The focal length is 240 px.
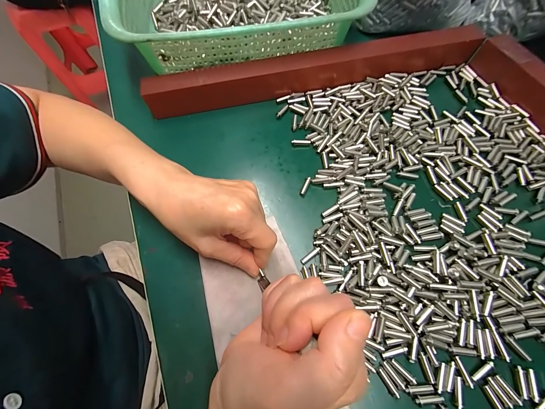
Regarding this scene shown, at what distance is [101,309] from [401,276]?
0.35 meters

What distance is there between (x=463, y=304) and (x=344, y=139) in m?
0.18

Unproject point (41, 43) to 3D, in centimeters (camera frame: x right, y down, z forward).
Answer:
(-96.5, -67.1, 100.4)

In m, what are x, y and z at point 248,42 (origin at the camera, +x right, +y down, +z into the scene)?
(-0.027, -0.179, 0.266)

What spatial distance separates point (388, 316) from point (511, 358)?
92 millimetres

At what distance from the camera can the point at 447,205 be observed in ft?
0.79

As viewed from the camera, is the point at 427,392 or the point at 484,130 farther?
the point at 484,130

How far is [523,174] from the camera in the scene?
244 millimetres

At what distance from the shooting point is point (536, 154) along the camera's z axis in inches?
9.91

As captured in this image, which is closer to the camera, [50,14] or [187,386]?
[187,386]

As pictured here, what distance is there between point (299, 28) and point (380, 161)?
16.4 cm

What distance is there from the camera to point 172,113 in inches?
11.29

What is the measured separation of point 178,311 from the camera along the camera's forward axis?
20.9cm

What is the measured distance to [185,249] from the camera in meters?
0.23

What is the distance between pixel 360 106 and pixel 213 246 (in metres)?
0.23

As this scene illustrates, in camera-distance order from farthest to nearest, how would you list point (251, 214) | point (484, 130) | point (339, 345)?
1. point (484, 130)
2. point (251, 214)
3. point (339, 345)

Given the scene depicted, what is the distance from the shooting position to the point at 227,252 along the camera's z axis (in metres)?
0.20

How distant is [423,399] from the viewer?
0.18m

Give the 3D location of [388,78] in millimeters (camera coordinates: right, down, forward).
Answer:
(142, -154, 294)

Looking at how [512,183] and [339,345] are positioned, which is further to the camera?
[512,183]

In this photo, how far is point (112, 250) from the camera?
1.330 feet

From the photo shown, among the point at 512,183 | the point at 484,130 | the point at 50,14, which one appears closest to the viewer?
the point at 512,183

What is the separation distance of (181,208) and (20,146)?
171 mm
